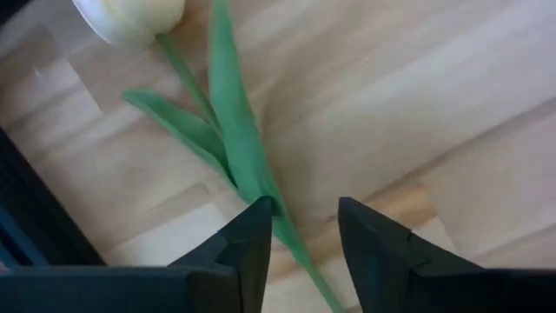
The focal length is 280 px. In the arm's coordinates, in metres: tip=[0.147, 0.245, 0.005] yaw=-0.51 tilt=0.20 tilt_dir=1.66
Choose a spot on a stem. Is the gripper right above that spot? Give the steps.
Stem: pixel (287, 235)
Where the gripper would land: (307, 197)
Gap right in the image: about -0.009 m
Gap up in the image: about -0.017 m
Image right, in the arm's axes = (cos(yaw), sin(yaw)) = (cos(-0.51), sin(-0.51)) = (0.873, -0.488)
Image up, in the arm's axes = (-sin(yaw), cos(yaw)) = (0.488, 0.873)
Move = gap right * image right + gap up * image up = -0.009 * (0.873, -0.488) + (-0.017) * (0.488, 0.873) = (-0.016, -0.010) m
Goal = tip + move = (0.147, 0.245) + (-0.016, -0.010) = (0.131, 0.235) m
Distance to move = sqrt((-0.016)^2 + (-0.010)^2) = 0.019 m
Lined up (within 0.02 m)? 0.019 < 0.02, so yes
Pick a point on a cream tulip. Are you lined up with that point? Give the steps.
Cream tulip: pixel (131, 18)
Where the gripper would land: (307, 197)
Gap right in the image: about -0.057 m
Gap up in the image: about 0.067 m
Image right, in the arm's axes = (cos(yaw), sin(yaw)) = (cos(-0.51), sin(-0.51)) = (0.873, -0.488)
Image up, in the arm's axes = (-sin(yaw), cos(yaw)) = (0.488, 0.873)
Move = gap right * image right + gap up * image up = -0.057 * (0.873, -0.488) + 0.067 * (0.488, 0.873) = (-0.017, 0.086) m
Goal = tip + move = (0.147, 0.245) + (-0.017, 0.086) = (0.130, 0.331) m
Distance to move = sqrt((-0.017)^2 + 0.086^2) = 0.088 m
Lined up (within 0.02 m)? 0.088 >= 0.02, so no
